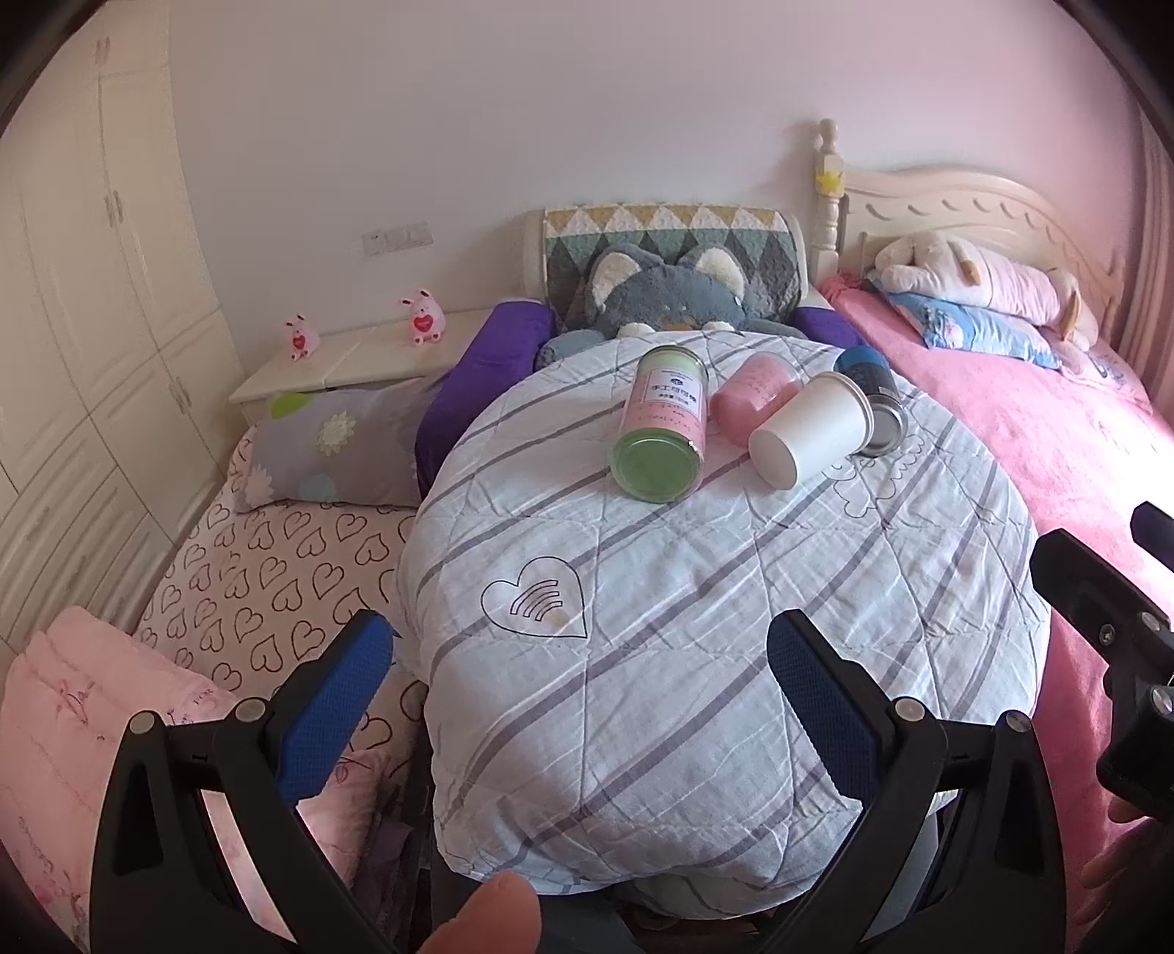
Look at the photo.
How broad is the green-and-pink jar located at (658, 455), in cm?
~6.0 centimeters

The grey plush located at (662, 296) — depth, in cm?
~94.5 centimeters

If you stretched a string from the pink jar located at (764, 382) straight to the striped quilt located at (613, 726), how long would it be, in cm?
~28.7 centimeters

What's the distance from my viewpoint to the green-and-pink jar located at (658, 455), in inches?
~11.9 inches

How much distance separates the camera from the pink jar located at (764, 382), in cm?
~34.9 centimeters

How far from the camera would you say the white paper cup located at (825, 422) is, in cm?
~30.4 centimeters

